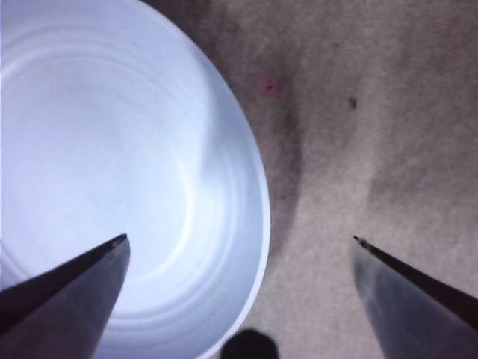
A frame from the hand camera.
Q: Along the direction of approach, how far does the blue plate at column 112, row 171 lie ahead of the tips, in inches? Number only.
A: 2.4
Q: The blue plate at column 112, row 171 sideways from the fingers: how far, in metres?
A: left 0.073
